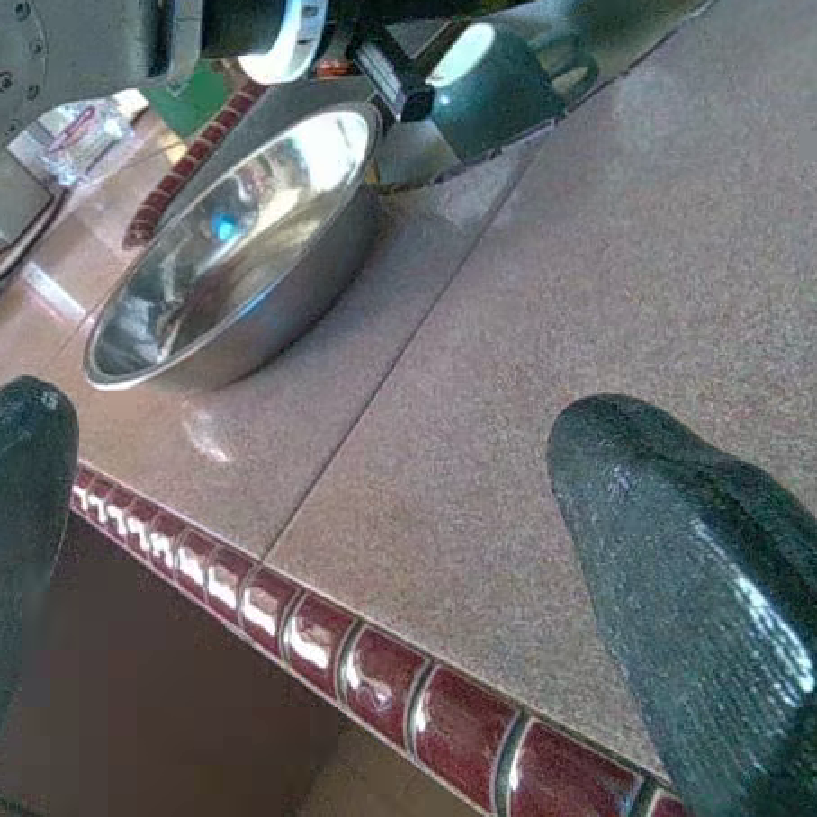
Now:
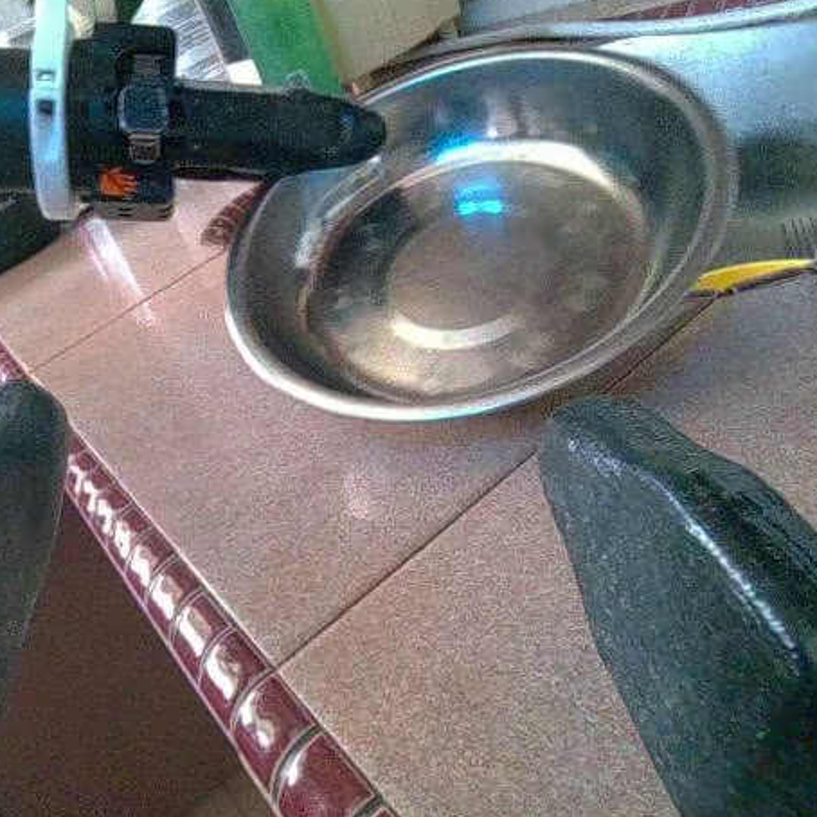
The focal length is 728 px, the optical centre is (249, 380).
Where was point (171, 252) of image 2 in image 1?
[101, 267]
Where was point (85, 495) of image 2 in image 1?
[77, 498]
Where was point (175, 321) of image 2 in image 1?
hidden
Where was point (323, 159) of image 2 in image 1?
moved
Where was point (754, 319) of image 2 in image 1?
[582, 131]
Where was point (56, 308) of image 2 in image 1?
[13, 355]
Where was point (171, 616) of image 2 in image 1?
[170, 559]
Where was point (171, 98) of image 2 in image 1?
moved
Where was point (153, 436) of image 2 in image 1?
[121, 425]
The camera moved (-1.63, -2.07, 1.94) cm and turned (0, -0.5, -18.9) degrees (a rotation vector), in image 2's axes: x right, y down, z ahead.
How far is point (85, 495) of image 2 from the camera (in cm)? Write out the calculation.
In image 1: (77, 498)
Lens distortion: small
Corrected for the turn = (77, 498) rotated by (0, 0.5, 18.9) degrees = (55, 437)
Parallax in y = 437 - 495 = -58 px
Pixels from centre = 437 - 380 = 57 px
Depth = (focal length * move down - pixels from centre * move ahead) / parallax = (728 * (-2.07) - 57 * 1.94) / (-58) = (-1506.96 - 110.58) / (-58) = -1617.54 / (-58) = 27.9 cm
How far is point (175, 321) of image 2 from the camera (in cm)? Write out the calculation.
In image 1: hidden, so can't triangulate
Estimated depth: about 37.8 cm
